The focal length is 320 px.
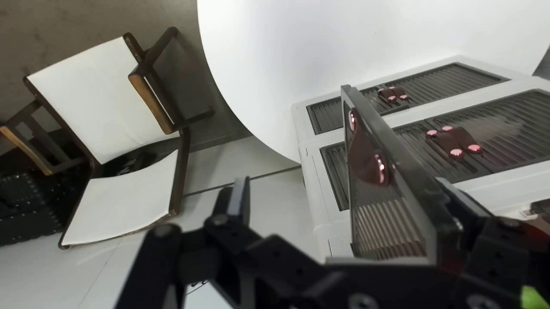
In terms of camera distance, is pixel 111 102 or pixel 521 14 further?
pixel 111 102

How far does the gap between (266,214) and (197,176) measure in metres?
0.560

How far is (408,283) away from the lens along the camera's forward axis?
0.291 ft

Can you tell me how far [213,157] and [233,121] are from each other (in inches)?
8.99

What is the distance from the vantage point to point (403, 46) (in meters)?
0.839

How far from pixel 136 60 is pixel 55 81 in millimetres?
313

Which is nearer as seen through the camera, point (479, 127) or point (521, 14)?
point (479, 127)

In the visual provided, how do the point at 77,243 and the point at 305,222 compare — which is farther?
the point at 77,243

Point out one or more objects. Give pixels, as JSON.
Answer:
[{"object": "brown strap handle", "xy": [364, 161]}]

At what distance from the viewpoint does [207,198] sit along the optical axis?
1.264 metres

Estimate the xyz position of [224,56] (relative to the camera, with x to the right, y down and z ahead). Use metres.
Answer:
(-0.137, -0.269, 0.857)

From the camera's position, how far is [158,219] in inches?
45.00

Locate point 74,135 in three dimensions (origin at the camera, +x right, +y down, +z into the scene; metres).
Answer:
(-0.785, -0.078, 1.238)

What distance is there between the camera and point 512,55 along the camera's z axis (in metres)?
0.845

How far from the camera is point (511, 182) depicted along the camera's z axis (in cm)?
38.1

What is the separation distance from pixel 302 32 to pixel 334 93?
18.5cm

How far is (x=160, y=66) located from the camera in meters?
1.513

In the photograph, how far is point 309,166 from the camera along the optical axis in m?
0.570
